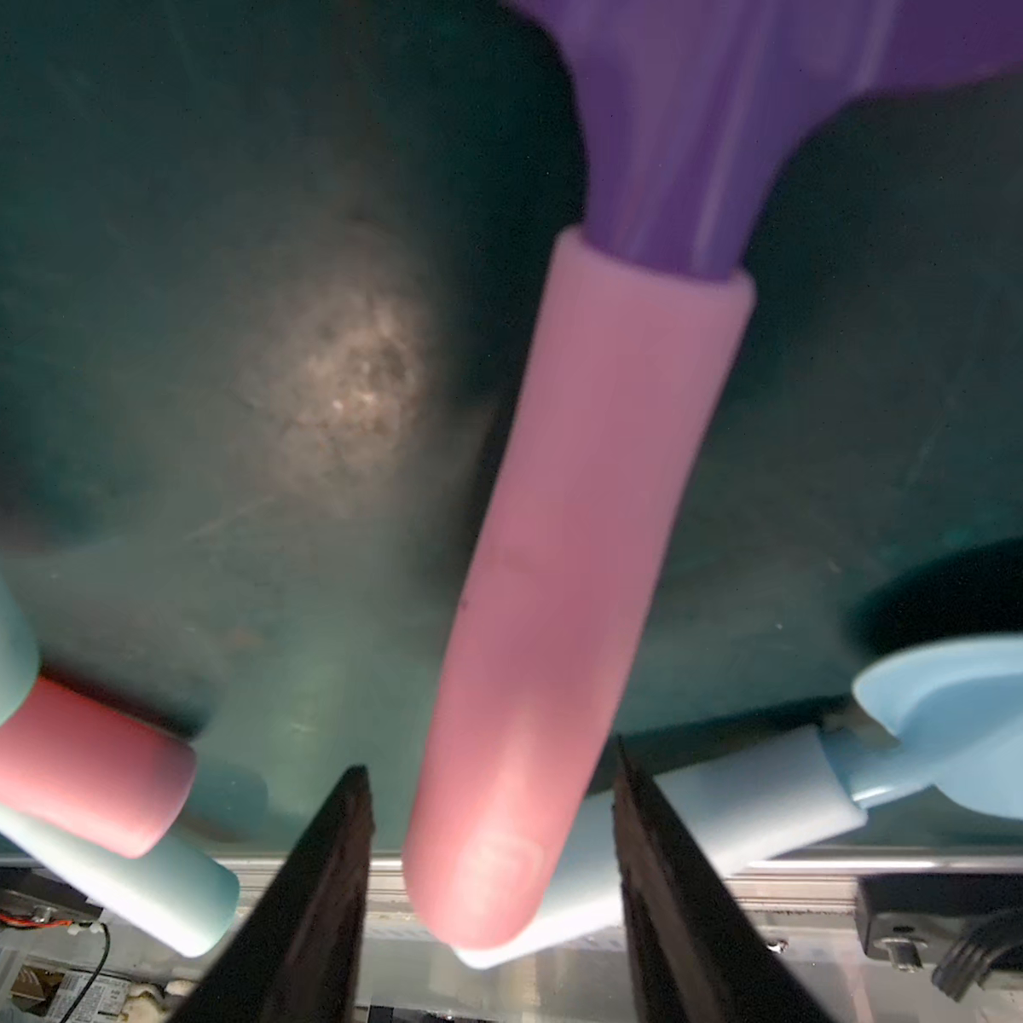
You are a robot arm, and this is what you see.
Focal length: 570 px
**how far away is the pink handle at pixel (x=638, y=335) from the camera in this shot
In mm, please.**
50mm

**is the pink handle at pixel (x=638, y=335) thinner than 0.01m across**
no

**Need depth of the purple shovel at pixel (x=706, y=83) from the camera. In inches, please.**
1.7in

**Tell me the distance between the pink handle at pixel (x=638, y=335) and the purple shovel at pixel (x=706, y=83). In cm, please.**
1.8cm

